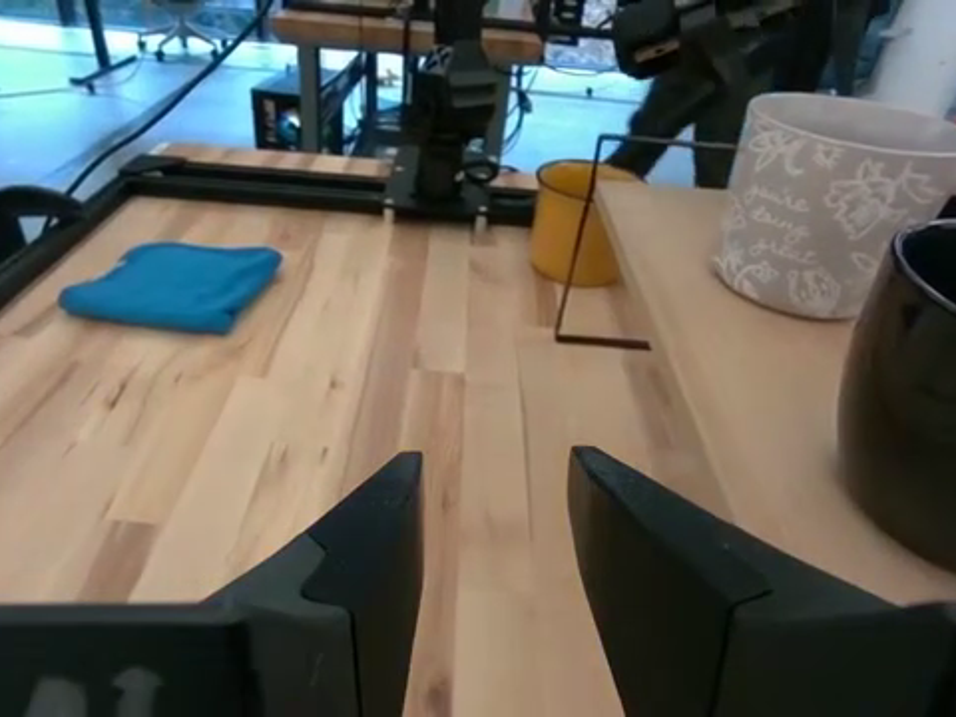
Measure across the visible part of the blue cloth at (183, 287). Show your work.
True span ≈ 15.6 cm
Edge pixels: (83, 283), (262, 291)
Span in pixels = √((262 - 83)² + (291 - 283)²) = 179 px
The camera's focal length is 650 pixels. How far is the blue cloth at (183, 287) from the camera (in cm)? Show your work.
Distance = focal length × true span / span in pixels = 650 × 15.6 / 179 = 56.6 cm
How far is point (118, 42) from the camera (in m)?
4.285
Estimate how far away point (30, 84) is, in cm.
369.6
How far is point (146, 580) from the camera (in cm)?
35.3
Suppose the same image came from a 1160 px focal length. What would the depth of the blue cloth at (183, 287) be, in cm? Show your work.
Distance = focal length × true span / span in pixels = 1160 × 15.6 / 179 = 101.1 cm
